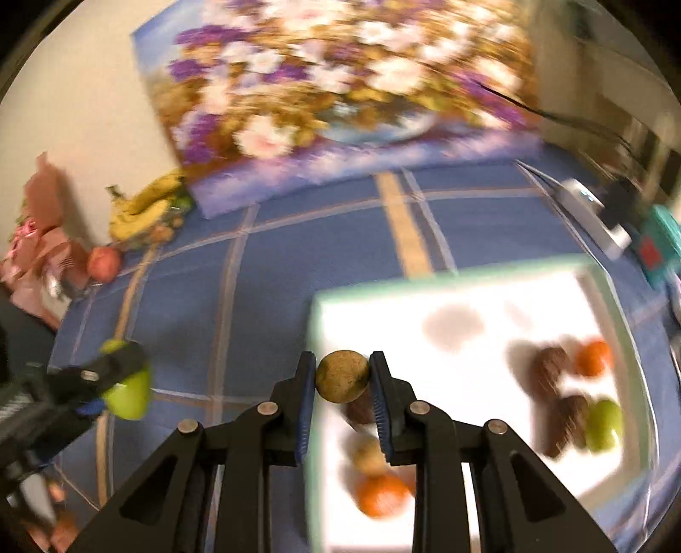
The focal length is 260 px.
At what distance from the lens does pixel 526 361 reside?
6.91 inches

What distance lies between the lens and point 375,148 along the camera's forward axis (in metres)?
0.33

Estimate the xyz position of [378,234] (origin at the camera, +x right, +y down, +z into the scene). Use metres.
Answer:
(0.044, -0.064, 0.285)

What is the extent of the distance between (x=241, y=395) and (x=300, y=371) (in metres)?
0.15

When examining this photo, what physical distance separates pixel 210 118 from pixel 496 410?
1.572 ft

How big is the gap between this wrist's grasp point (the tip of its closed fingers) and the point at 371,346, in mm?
94

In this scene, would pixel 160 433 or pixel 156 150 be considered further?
pixel 156 150

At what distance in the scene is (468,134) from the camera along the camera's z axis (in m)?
0.30

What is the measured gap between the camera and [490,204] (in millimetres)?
278

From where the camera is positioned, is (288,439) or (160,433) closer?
(288,439)

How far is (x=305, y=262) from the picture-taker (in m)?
0.29

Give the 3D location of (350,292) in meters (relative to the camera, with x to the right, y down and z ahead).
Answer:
(0.009, 0.001, 0.224)

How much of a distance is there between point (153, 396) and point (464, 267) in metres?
0.38

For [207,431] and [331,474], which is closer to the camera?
[207,431]

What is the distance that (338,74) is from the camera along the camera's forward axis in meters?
0.25

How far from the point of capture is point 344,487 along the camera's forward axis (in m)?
0.16

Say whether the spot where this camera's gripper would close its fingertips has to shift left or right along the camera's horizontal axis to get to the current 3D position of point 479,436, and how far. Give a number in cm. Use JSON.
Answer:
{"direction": "right", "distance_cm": 4.4}

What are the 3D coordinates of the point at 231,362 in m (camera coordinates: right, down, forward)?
(-0.108, 0.071, 0.241)

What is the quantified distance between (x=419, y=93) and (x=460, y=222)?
19.3 cm

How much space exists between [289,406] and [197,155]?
1.312 ft

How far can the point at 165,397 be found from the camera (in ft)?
0.76

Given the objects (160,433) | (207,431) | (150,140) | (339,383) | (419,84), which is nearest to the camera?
(207,431)

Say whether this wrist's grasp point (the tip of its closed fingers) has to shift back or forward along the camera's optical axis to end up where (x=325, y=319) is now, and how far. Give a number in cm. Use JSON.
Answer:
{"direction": "forward", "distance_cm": 9.6}

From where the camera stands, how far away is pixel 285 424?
0.07m

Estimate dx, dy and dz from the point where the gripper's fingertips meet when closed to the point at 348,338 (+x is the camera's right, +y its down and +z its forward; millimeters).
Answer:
(7, 5, 97)

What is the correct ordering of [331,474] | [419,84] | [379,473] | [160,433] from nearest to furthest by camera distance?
[379,473] → [331,474] → [160,433] → [419,84]

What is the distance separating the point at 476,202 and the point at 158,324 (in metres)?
0.45
